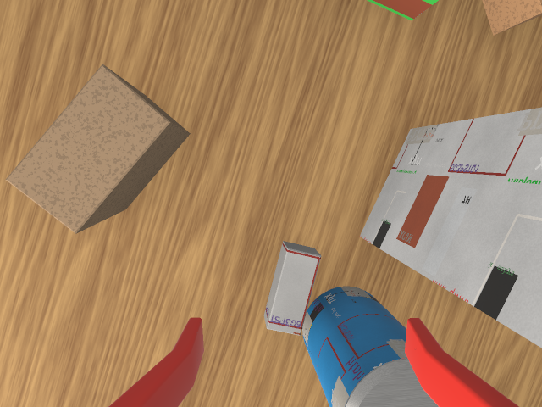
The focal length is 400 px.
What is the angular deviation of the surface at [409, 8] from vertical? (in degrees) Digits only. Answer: 0
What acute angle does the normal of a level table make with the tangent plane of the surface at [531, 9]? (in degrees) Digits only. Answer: 0
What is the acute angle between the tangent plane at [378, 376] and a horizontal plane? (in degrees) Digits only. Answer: 44
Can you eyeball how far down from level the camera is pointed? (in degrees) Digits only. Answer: 82
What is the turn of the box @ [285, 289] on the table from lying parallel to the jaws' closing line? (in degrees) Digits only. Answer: 75
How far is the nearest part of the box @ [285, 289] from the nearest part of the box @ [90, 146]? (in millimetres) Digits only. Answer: 103
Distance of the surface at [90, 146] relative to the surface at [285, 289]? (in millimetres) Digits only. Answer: 159
